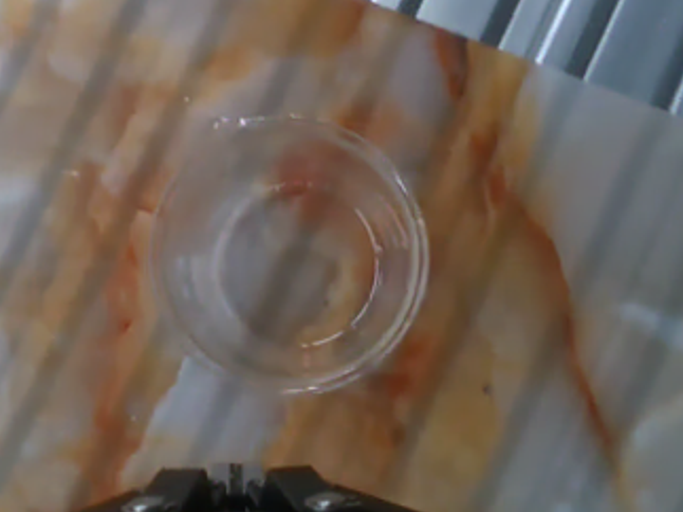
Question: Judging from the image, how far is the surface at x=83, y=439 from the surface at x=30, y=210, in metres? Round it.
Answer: 0.11 m

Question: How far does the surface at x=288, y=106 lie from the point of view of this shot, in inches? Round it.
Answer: 17 in

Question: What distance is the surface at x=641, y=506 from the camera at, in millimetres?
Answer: 432 mm

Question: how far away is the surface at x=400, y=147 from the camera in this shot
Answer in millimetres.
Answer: 440 mm

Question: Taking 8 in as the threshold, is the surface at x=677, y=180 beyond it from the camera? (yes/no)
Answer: yes

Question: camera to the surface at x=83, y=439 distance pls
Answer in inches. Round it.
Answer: 17 in

